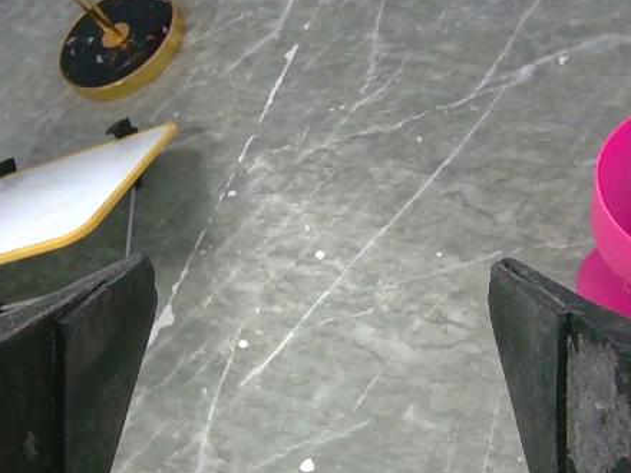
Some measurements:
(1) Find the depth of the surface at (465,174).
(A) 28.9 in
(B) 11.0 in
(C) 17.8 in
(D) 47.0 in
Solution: C
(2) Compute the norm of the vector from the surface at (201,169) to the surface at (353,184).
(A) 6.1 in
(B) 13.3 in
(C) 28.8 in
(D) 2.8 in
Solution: A
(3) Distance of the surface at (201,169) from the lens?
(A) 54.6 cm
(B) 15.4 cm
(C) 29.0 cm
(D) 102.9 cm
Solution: A
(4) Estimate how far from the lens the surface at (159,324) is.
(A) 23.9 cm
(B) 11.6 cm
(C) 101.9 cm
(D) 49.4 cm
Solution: D
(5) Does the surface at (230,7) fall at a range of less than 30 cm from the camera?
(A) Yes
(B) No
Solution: B
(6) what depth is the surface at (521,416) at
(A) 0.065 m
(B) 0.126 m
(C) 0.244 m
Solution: B
